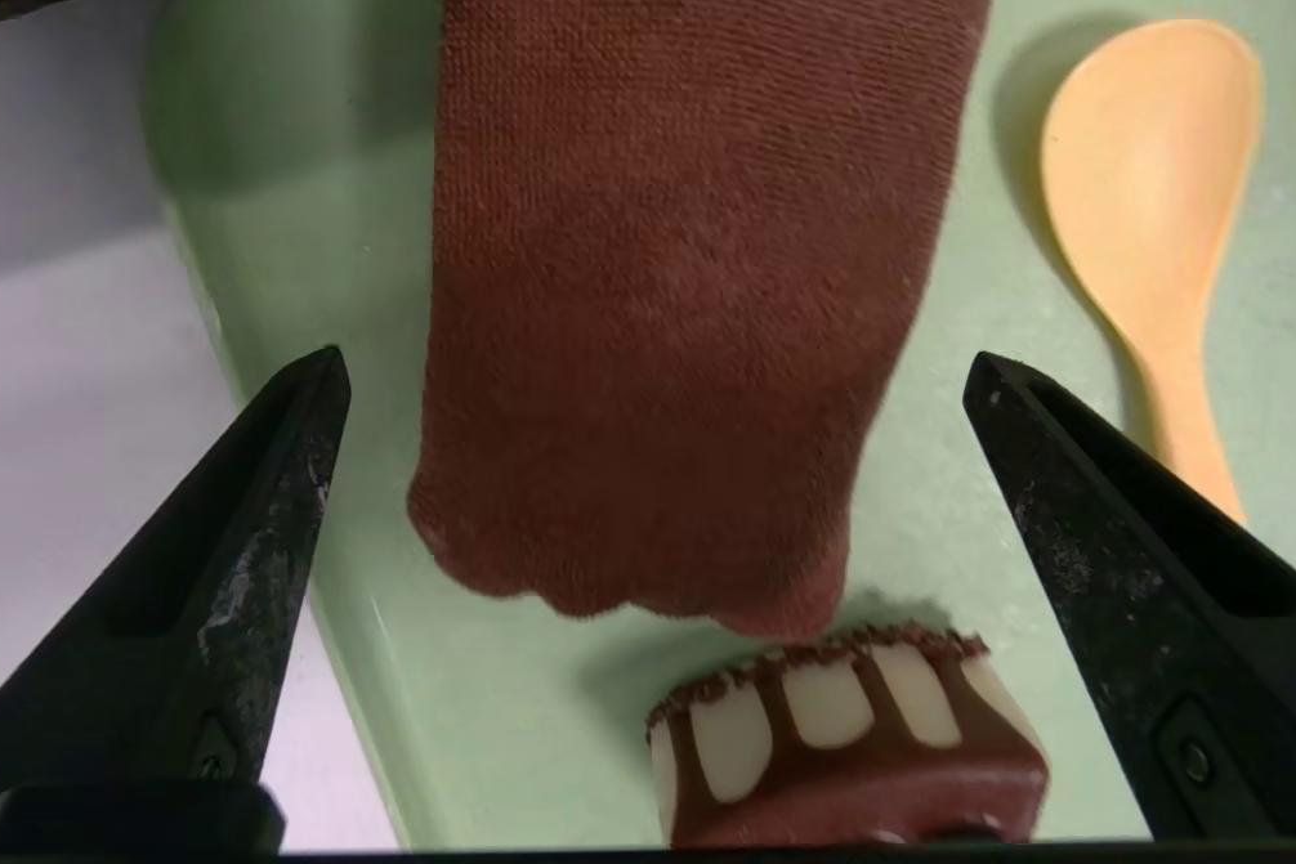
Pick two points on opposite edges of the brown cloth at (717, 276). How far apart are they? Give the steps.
Actual size: about 7.8 cm
Opposite edges: (434, 256), (921, 291)
Size in the image = sqrt((921 - 434)^2 + (291 - 256)^2) = 488 px
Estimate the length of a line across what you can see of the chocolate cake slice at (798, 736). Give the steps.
Actual size: about 7.7 cm
Opposite edges: (648, 739), (1032, 732)
Size in the image = sqrt((1032 - 648)^2 + (739 - 732)^2) = 384 px
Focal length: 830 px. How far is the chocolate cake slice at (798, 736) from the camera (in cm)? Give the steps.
Depth = focal length * actual size / size in the image = 830 * 7.7 / 384 = 16.6 cm
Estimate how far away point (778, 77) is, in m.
0.120
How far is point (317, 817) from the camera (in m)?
0.201
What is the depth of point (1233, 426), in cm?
17.7
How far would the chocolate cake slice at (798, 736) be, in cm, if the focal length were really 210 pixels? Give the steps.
Depth = focal length * actual size / size in the image = 210 * 7.7 / 384 = 4.2 cm
